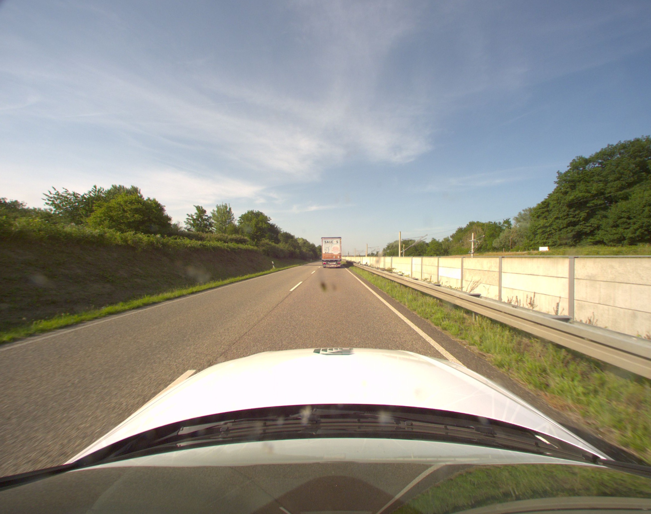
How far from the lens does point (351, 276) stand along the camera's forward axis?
18715 millimetres

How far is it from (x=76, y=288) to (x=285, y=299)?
7591 mm

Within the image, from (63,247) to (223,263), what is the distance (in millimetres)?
12844

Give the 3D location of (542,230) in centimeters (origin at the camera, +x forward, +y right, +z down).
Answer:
(5668, 4933, -571)

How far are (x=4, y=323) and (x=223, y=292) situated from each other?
5722mm

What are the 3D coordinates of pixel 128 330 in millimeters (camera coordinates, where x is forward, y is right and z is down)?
(5151, -4265, 1555)

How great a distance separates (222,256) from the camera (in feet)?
81.6

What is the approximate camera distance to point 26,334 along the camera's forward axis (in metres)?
4.79

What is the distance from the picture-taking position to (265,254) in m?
44.5

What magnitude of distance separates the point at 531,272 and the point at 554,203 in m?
57.3

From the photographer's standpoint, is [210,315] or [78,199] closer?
[210,315]

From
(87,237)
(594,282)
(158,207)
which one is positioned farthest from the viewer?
(158,207)

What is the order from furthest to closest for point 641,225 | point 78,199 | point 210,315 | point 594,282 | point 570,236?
point 570,236 > point 78,199 > point 641,225 > point 594,282 > point 210,315

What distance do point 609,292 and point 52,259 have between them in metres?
22.7

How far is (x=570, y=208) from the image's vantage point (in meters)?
51.8

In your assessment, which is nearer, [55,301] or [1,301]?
[1,301]

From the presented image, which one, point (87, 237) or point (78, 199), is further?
point (78, 199)

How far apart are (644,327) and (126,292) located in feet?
67.2

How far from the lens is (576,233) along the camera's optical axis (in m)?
51.2

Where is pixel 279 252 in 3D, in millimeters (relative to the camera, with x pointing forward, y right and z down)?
(52018, -10833, -557)

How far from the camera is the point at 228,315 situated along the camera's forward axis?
21.1ft

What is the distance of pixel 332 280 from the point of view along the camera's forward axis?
15.2 metres

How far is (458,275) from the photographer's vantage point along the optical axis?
893 inches
